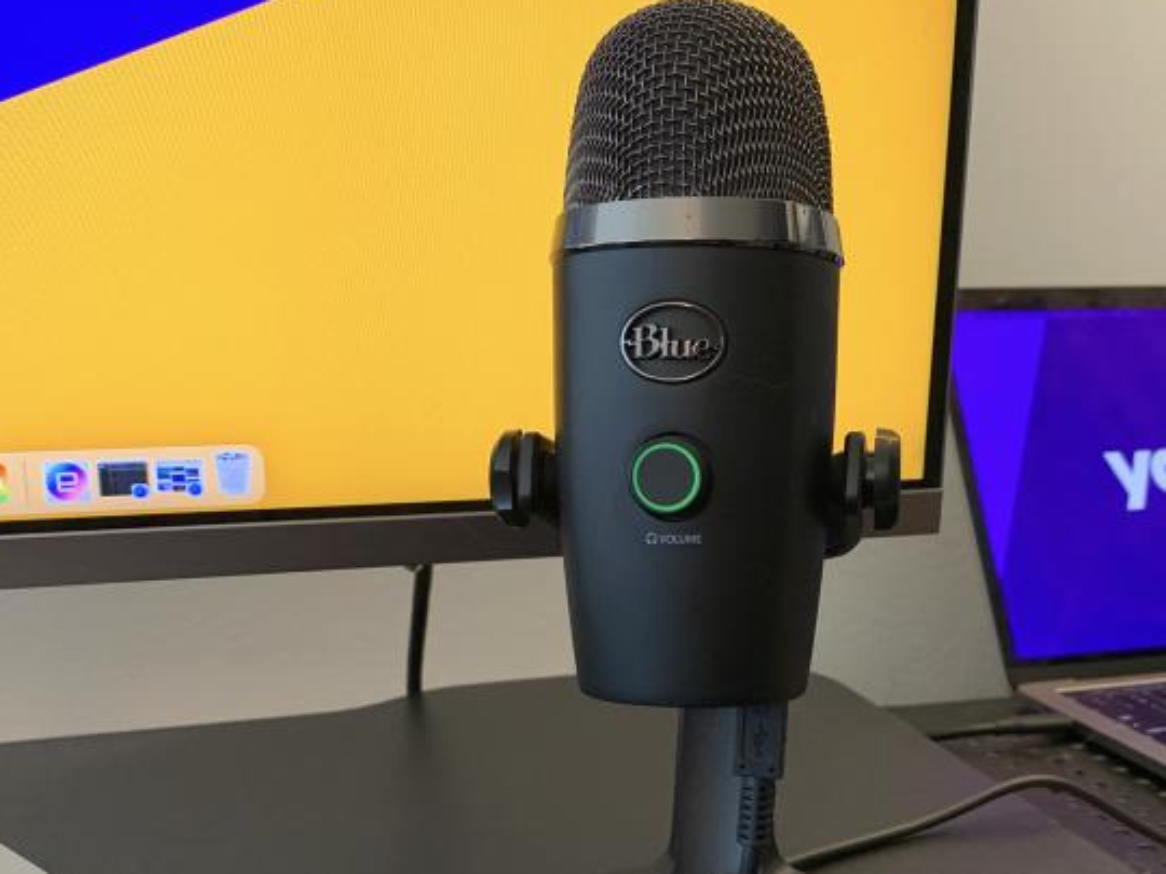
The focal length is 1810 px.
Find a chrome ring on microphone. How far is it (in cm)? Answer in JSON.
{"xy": [700, 225], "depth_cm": 37.3}
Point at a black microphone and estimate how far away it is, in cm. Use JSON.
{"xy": [698, 361], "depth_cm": 37.5}
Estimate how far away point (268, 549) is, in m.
0.489
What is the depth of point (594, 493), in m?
0.383
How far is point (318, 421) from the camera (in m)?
0.495
